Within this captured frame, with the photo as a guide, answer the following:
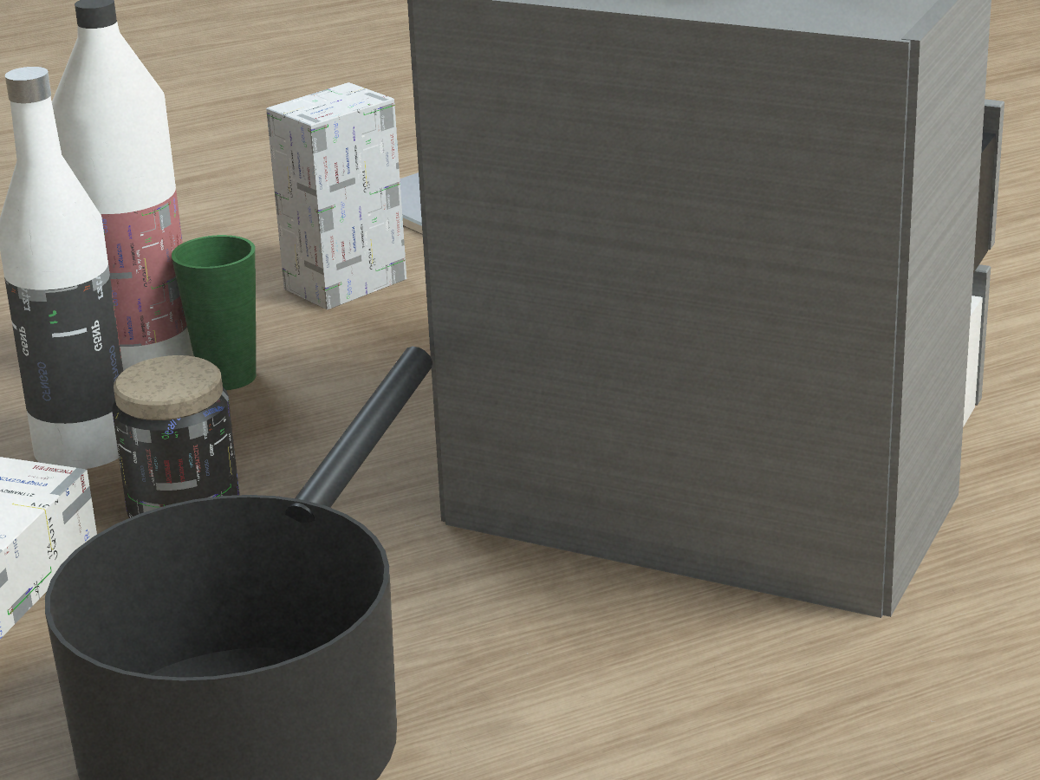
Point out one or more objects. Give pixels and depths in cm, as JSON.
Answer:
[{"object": "bottle", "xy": [57, 289], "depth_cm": 151.6}, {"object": "jar", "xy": [173, 432], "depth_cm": 144.8}]

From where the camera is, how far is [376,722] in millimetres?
1217

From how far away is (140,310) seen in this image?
1667mm

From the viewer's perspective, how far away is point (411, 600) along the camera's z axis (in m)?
1.405

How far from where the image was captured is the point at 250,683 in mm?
1137

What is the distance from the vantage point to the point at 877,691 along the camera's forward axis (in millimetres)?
1292

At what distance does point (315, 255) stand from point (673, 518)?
0.533 meters

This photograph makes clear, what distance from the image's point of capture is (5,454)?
1610mm

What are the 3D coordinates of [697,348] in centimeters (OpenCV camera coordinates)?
(11.3, -2.6, 133.5)

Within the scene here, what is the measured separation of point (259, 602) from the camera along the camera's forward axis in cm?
133.9

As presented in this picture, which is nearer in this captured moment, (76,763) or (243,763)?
(243,763)

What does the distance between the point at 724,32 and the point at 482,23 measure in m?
0.161

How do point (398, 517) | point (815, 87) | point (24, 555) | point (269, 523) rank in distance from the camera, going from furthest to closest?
1. point (398, 517)
2. point (24, 555)
3. point (269, 523)
4. point (815, 87)

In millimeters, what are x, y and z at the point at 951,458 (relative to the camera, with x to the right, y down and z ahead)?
(300, 48, 1456)

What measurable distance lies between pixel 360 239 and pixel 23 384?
1.197 feet

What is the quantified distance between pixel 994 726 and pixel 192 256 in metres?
0.763

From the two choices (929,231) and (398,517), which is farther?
(398,517)

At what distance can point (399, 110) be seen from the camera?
7.464 ft
